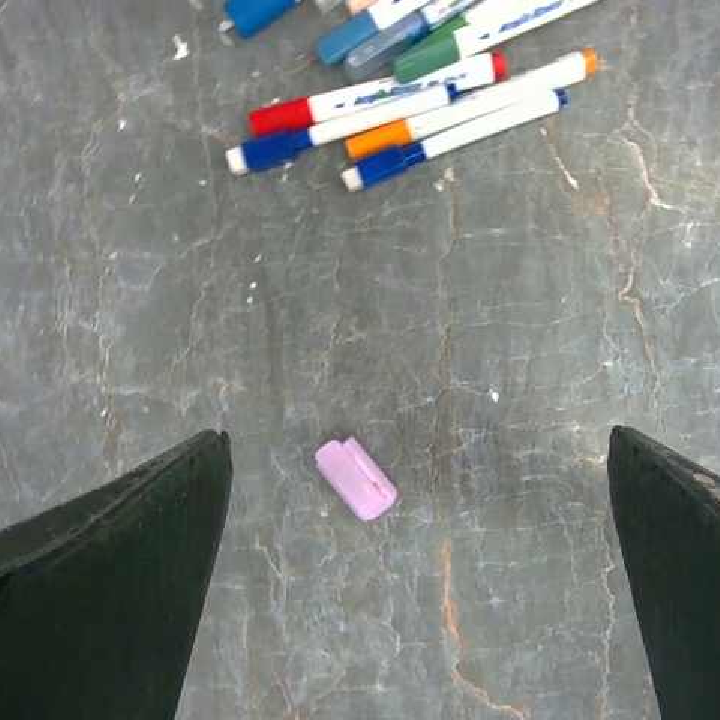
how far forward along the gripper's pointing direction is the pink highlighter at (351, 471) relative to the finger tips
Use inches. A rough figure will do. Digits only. 3
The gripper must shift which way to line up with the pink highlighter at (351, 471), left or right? left
